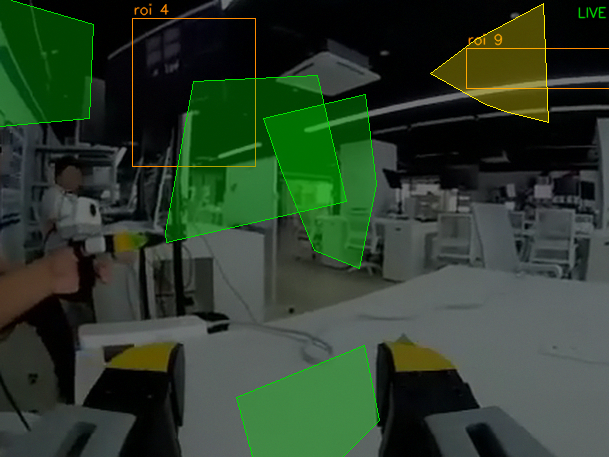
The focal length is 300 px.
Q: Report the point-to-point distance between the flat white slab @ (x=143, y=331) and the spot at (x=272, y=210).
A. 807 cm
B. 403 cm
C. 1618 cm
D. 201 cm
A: D.
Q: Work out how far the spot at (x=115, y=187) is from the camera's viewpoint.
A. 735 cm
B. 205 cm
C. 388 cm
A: C.
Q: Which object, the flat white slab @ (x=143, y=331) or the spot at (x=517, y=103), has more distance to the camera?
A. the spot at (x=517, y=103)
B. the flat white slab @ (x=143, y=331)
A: A.
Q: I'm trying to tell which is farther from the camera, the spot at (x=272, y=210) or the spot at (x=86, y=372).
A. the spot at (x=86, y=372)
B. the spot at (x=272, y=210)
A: B.
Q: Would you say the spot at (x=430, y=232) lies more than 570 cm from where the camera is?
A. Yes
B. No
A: B.
